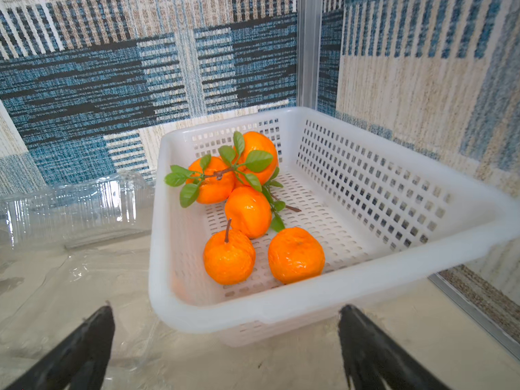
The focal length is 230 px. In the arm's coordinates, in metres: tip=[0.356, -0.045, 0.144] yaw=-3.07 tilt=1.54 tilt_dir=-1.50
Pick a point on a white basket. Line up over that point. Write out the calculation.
White basket: pixel (328, 300)
Going straight down, the gripper lands: below the image
Offset right in the image ≈ 0.052 m
Offset up in the image ≈ 0.026 m
Image right, in the arm's axes = (cos(yaw), sin(yaw)) = (cos(-3.07), sin(-3.07)) = (-0.997, -0.072)
Image up, in the arm's axes = (-sin(yaw), cos(yaw)) = (0.072, -0.997)
Move = offset right · image right + offset up · image up = 0.052 · (-0.997, -0.072) + 0.026 · (0.072, -0.997) = (-0.050, -0.030) m
New position = tip + move = (0.356, -0.045) + (-0.050, -0.030) = (0.306, -0.075) m
Length of the move = √((-0.050)² + (-0.030)²) = 0.058 m
Already lined up (within 0.02 m)? 0.058 ≥ 0.02, so no
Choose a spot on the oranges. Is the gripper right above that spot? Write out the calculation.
Oranges: pixel (248, 211)
Going straight down, the gripper lands: below the image
Offset right in the image ≈ 0.015 m
Offset up in the image ≈ 0.169 m
Image right, in the arm's axes = (cos(yaw), sin(yaw)) = (cos(-3.07), sin(-3.07)) = (-0.997, -0.072)
Image up, in the arm's axes = (-sin(yaw), cos(yaw)) = (0.072, -0.997)
Move = offset right · image right + offset up · image up = 0.015 · (-0.997, -0.072) + 0.169 · (0.072, -0.997) = (-0.003, -0.170) m
New position = tip + move = (0.356, -0.045) + (-0.003, -0.170) = (0.353, -0.215) m
Length of the move = √((-0.003)² + (-0.170)²) = 0.170 m
Lined up (within 0.02 m)? 0.170 ≥ 0.02, so no
